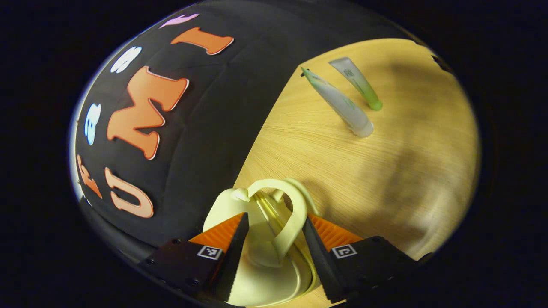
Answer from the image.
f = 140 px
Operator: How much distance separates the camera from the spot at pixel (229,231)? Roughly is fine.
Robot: 10 centimetres.
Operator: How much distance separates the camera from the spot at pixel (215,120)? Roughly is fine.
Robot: 51 centimetres.
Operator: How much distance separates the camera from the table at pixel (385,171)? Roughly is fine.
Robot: 16 centimetres.
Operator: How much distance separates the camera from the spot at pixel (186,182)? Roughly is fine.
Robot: 51 centimetres.
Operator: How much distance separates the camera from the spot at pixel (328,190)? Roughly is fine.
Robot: 24 centimetres.
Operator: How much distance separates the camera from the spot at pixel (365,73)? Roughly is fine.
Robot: 24 centimetres.
